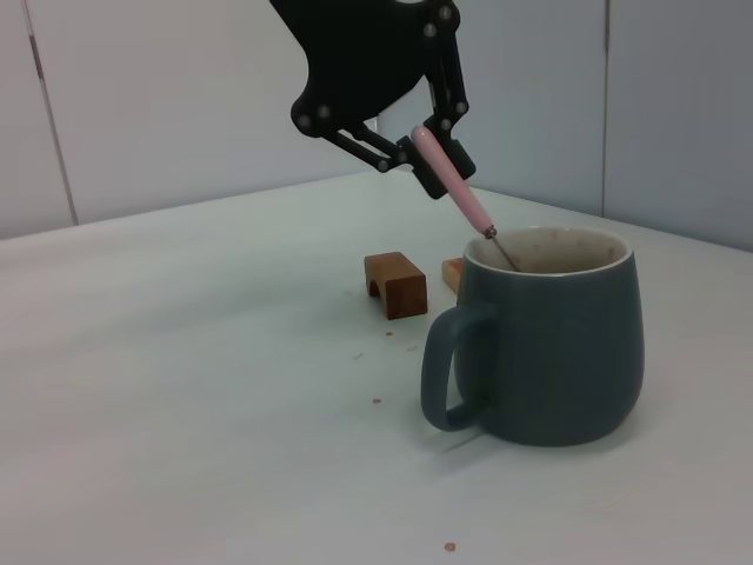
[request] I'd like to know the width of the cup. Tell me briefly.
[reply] Maybe 4.0 inches.
